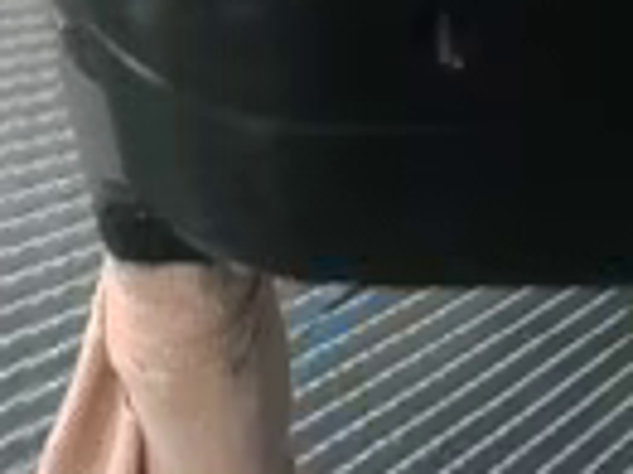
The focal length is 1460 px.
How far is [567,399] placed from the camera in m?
0.74

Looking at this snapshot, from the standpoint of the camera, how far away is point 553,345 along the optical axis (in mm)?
771

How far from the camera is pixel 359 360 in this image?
0.69 meters

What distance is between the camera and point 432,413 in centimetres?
68.1

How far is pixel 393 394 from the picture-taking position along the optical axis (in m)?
0.68

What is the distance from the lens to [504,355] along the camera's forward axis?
2.442ft

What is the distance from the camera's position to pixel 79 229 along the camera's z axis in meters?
0.68

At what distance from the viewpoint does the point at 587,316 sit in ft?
2.66
